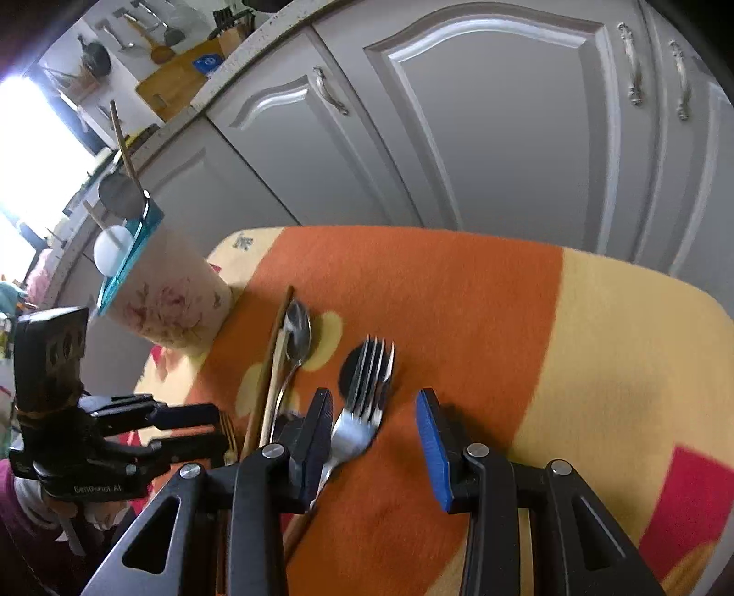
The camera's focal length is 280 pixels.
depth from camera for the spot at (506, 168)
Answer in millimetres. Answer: 350 mm
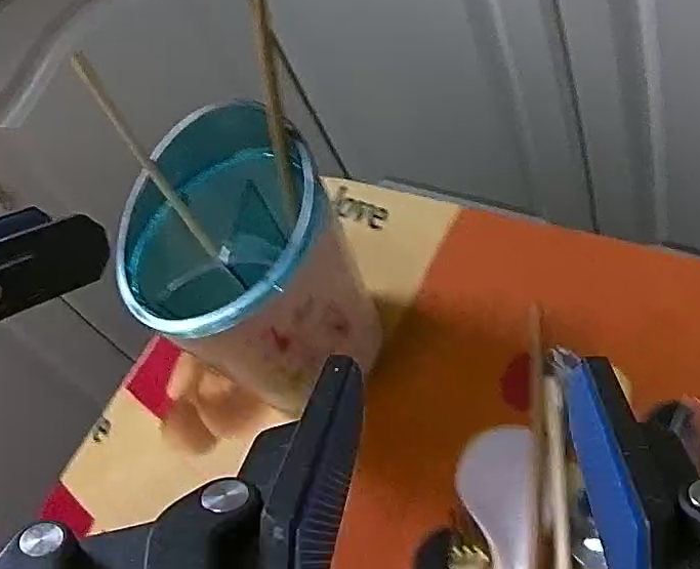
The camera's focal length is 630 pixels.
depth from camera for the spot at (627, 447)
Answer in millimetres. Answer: 93 mm
